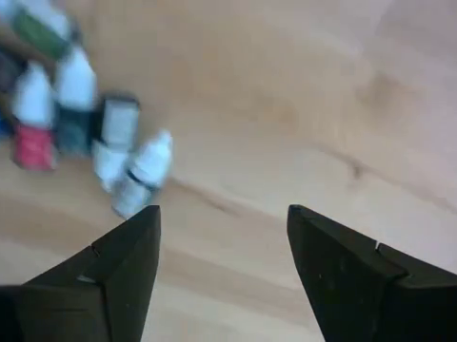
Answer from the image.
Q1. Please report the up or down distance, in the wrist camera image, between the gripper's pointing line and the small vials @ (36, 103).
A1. 34mm up

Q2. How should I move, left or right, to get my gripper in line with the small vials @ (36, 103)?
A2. Left

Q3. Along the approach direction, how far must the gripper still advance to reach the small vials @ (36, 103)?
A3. About 46mm

